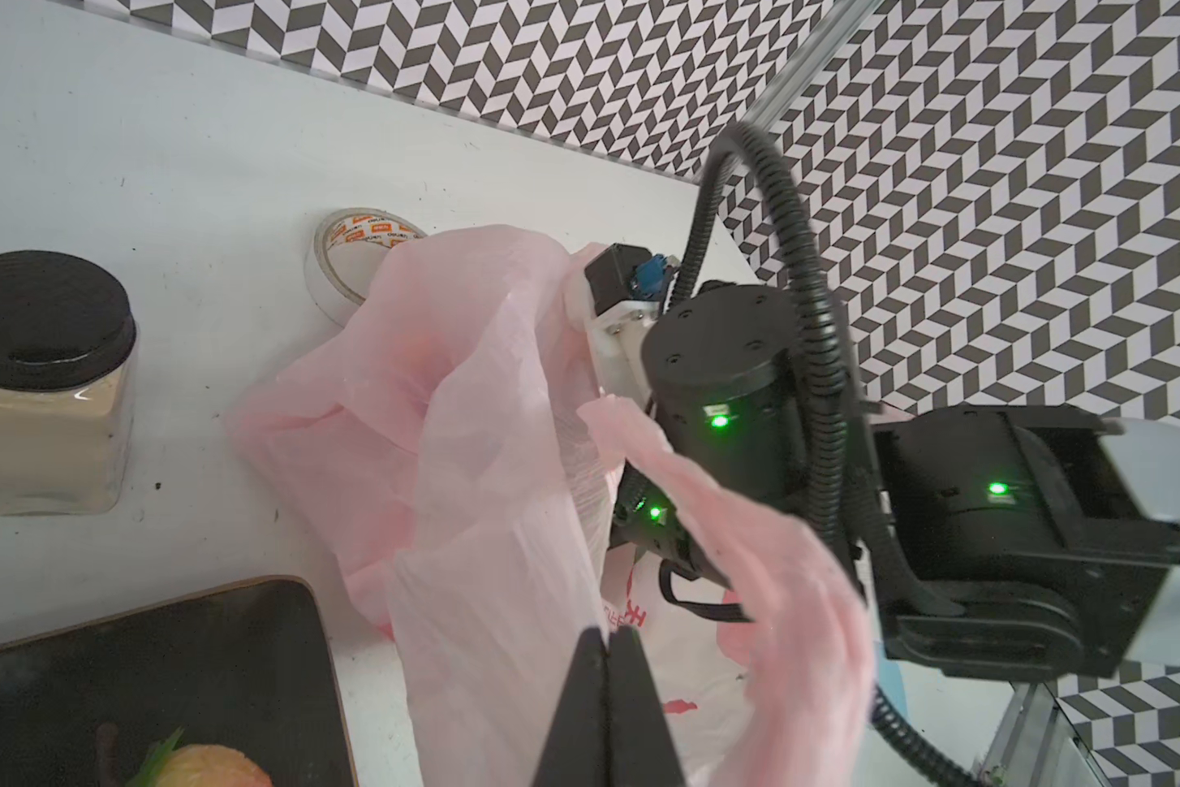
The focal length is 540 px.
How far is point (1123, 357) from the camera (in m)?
0.551
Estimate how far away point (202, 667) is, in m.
0.214
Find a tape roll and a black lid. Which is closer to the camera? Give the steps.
Tape roll: pixel (359, 233), depth ≈ 38.9 cm
Black lid: pixel (40, 325), depth ≈ 16.8 cm
Depths: 16.8 < 38.9
Closer: black lid
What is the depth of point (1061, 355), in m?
0.586
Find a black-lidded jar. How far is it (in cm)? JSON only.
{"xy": [28, 392], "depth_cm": 16.9}
